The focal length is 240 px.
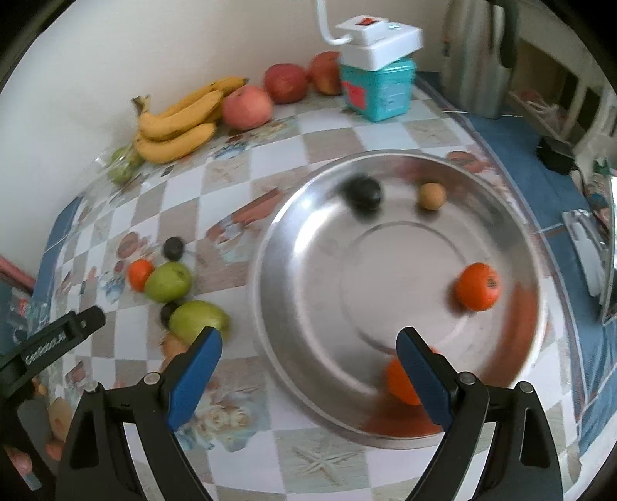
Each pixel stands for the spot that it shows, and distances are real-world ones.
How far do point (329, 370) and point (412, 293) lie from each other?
8.6 centimetres

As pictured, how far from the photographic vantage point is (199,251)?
0.225 m

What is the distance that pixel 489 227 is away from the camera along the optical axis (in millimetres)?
165

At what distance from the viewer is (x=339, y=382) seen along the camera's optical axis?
15.1cm

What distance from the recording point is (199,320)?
0.161 metres

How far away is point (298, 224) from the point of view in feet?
0.643

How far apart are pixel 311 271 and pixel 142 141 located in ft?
1.218

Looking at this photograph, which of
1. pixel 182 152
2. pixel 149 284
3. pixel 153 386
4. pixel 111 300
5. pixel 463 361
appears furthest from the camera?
pixel 182 152

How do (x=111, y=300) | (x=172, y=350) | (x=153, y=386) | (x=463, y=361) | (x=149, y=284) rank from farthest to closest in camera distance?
(x=111, y=300) > (x=149, y=284) > (x=172, y=350) > (x=463, y=361) > (x=153, y=386)

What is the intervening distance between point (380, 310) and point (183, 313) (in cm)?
15.2

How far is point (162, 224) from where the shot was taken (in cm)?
25.4

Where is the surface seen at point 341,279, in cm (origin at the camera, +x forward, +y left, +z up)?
(18.6, -2.7, -1.2)

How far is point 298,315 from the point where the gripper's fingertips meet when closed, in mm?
49

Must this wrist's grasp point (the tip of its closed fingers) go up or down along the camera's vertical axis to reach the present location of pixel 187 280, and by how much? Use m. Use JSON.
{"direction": "up", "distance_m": 0.022}

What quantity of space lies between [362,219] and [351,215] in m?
0.011

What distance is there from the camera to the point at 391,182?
204 millimetres

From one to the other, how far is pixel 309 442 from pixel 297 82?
17.02 inches

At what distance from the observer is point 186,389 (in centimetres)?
6.9

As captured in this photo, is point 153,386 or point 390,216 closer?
point 153,386

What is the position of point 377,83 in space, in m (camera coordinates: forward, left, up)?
(0.203, -0.080, 0.207)

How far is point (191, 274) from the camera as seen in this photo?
21.7cm

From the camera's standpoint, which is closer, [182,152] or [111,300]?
[111,300]

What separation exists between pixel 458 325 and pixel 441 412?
4.60 inches

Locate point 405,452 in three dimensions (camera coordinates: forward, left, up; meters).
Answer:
(0.122, -0.072, -0.137)

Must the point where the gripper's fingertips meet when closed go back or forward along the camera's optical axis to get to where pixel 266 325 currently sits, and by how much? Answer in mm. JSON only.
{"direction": "forward", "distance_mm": 24}

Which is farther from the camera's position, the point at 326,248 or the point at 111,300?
the point at 111,300

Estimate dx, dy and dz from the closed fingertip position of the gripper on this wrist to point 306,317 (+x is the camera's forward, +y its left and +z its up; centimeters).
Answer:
(4.8, 0.2, -0.4)
